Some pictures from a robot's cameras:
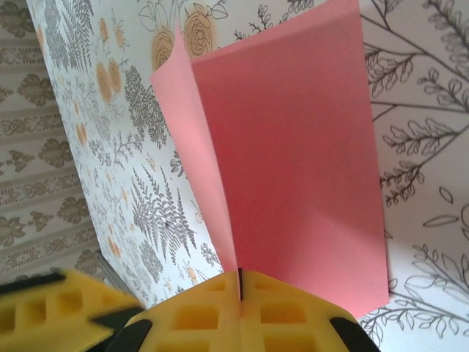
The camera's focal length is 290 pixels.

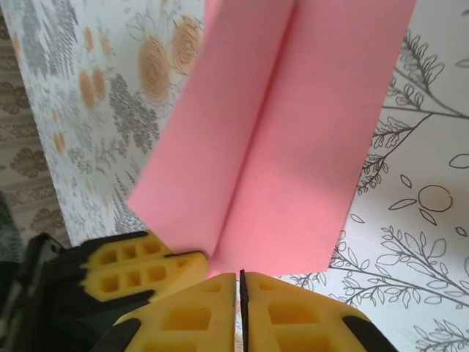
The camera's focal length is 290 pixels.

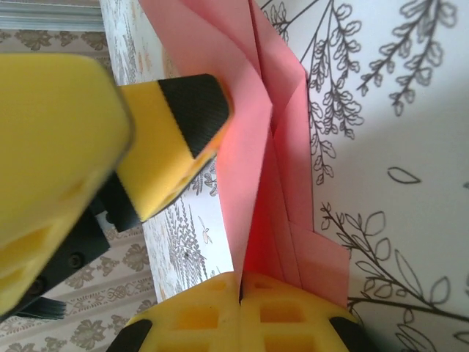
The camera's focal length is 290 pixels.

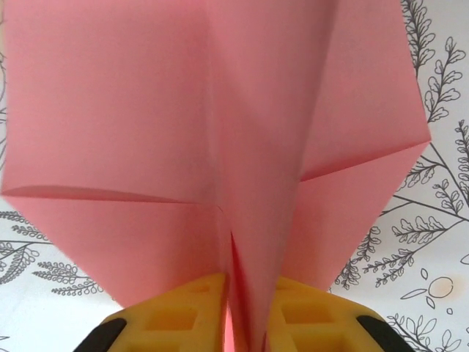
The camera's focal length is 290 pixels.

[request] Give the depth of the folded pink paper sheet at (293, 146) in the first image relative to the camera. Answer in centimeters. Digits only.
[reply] 9.9
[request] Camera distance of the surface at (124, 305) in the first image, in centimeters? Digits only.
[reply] 13.0
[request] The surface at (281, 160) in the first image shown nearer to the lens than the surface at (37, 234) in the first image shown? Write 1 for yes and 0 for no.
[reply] 1
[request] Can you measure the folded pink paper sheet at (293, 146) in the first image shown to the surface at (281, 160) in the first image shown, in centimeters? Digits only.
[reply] 0.7
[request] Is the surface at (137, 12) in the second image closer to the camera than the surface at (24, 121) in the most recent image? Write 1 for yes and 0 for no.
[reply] 0
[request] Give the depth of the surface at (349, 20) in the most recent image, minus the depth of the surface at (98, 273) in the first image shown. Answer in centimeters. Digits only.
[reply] -66.1
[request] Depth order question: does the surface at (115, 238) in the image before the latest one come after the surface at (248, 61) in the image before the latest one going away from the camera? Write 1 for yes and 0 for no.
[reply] 1
